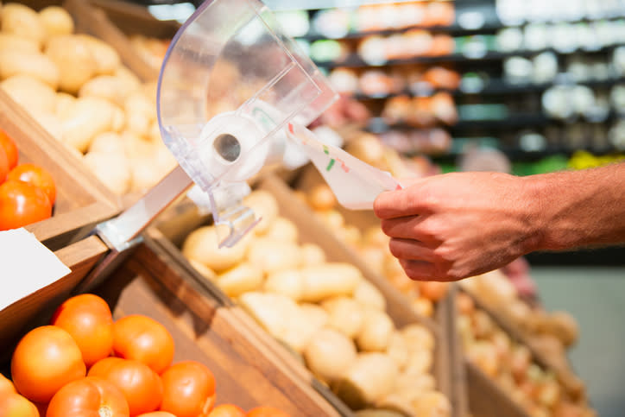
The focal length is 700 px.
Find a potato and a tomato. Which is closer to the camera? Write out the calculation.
Potato: at (211, 250), depth ≈ 98.2 cm
Tomato: at (46, 363), depth ≈ 65.3 cm
Compare the depths: 65.3 < 98.2
Closer to the camera: tomato
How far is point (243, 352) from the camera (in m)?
0.833
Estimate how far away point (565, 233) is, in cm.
74.2
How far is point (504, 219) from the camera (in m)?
0.721
